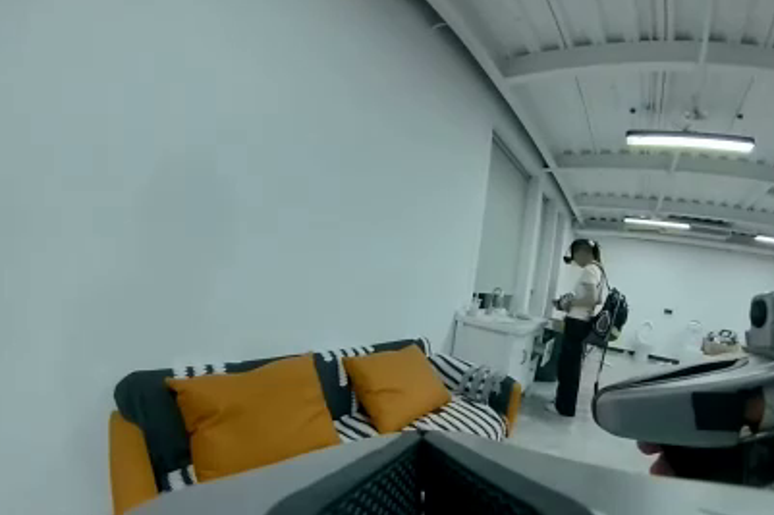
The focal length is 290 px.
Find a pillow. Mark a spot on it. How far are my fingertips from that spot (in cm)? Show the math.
Where the fingertips would meet: at (451, 429), depth ≈ 11.0 cm
Pillow: at (396, 386), depth ≈ 123.4 cm
Forward = object depth − fingertip depth = 123.4 − 11.0 = 112.4 cm
Right of the fingertips ≈ -15.8 cm
Down from the fingertips ≈ 34.5 cm
Distance = √(forward² + right² + down²) = √(112.4² + (-15.8)² + 34.5²) = 118.6 cm
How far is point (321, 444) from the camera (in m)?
0.902
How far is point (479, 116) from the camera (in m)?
2.071
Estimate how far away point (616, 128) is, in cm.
247.6
